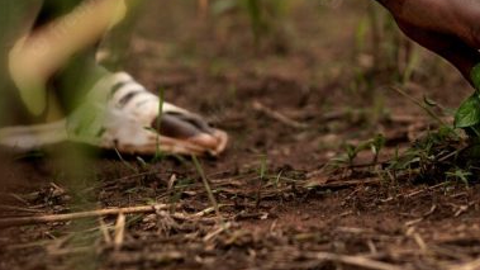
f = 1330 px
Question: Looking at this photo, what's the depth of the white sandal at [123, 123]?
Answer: 1.33 metres

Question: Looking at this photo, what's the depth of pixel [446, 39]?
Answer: 1.04 metres

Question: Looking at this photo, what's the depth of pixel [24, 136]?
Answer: 1.34 metres

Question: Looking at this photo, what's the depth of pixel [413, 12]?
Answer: 1.01 metres

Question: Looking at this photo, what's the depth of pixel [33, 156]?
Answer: 1.33 metres

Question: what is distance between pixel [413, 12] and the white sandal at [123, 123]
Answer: 0.45 metres

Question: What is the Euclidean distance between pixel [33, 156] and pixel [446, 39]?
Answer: 0.52 metres

